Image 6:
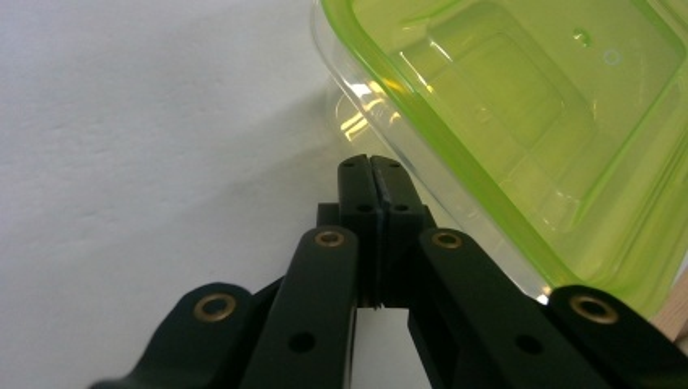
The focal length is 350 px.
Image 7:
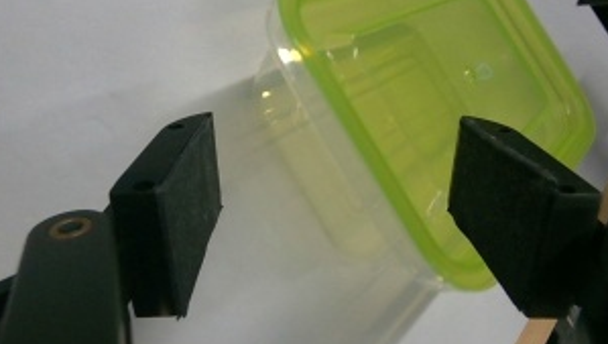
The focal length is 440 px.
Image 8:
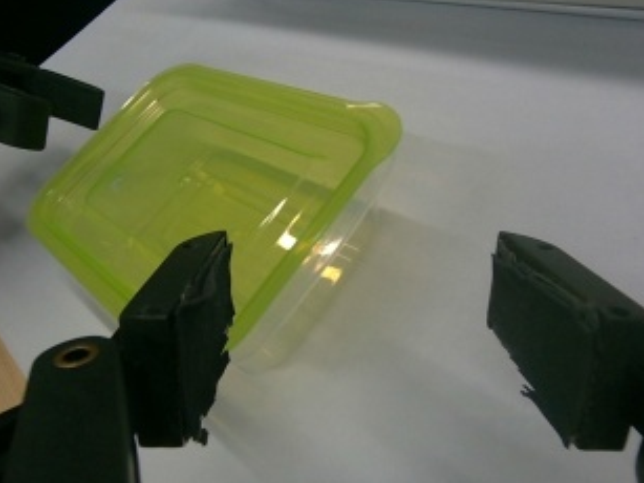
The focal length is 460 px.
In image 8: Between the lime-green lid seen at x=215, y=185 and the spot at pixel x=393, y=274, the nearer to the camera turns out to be the spot at pixel x=393, y=274.
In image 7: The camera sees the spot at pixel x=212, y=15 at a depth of 0.168 m.
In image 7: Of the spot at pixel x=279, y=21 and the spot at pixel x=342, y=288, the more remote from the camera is the spot at pixel x=342, y=288.
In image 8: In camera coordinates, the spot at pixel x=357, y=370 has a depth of 0.168 m.
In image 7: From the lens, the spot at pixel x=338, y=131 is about 0.128 m away.
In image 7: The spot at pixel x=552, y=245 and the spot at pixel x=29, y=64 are 0.139 m apart.
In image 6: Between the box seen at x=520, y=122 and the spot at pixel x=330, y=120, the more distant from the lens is the box seen at x=520, y=122.
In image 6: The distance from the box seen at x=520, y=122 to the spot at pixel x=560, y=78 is 0.044 m.
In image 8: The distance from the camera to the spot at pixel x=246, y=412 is 0.175 m.
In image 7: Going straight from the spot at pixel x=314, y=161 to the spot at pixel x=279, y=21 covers 0.061 m.
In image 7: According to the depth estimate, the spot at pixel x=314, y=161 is 0.172 m from the camera.
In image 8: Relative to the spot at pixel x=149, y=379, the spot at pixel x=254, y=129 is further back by 0.155 m.
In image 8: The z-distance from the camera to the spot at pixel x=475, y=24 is 0.245 m.
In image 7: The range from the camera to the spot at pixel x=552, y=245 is 0.073 m.
